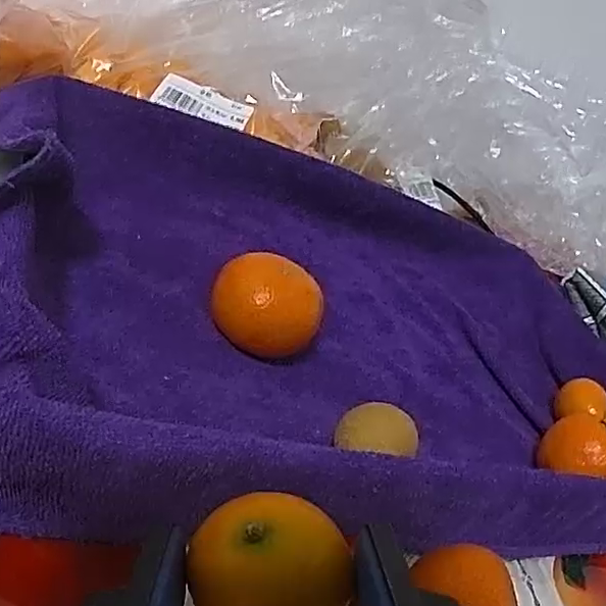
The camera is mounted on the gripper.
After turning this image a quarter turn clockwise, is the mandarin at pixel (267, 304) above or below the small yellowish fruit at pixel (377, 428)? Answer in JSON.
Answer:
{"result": "above"}
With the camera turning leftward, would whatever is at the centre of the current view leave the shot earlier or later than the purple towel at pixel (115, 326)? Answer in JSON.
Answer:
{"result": "earlier"}
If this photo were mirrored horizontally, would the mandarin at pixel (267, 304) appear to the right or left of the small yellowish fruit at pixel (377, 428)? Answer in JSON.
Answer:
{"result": "right"}
